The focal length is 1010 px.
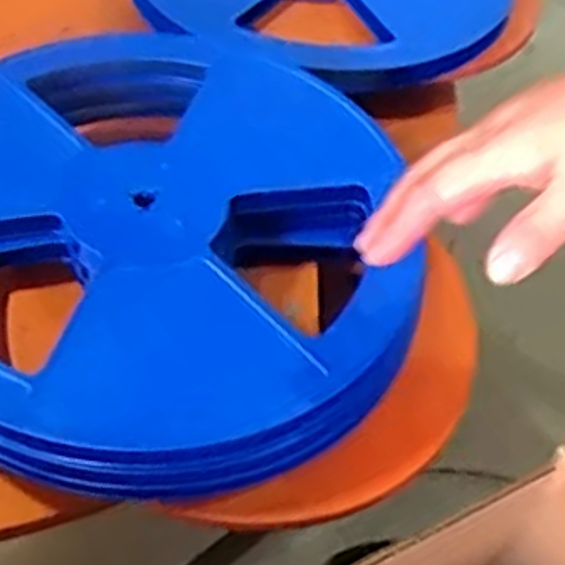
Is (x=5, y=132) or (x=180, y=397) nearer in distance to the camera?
(x=180, y=397)

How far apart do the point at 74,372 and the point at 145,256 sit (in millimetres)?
82

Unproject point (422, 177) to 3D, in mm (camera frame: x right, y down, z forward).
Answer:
(64, -48, 462)

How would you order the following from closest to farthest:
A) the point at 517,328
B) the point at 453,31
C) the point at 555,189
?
the point at 555,189 → the point at 453,31 → the point at 517,328

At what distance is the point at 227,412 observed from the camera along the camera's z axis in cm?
51.2

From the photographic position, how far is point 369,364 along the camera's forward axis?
21.05 inches

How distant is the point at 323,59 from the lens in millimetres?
745

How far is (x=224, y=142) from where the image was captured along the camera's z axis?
2.054 ft

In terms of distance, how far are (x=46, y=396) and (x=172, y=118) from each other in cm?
28.1

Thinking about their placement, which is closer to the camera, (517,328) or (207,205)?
(207,205)

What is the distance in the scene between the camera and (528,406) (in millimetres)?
1284

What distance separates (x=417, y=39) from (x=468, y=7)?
59mm

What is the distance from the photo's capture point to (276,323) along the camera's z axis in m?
0.550

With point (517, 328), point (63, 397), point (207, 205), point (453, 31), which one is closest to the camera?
point (63, 397)

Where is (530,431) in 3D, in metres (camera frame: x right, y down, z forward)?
(0.304, 0.182, 1.280)

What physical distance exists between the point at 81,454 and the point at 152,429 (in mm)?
36

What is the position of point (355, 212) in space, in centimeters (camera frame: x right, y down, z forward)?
(4.5, -4.4, 63.0)

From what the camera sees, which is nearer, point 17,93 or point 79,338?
point 79,338

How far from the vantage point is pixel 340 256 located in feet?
2.127

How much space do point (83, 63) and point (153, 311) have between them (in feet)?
0.696

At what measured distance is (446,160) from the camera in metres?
0.455

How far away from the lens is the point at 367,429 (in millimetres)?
560

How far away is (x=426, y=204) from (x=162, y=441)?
0.568 ft
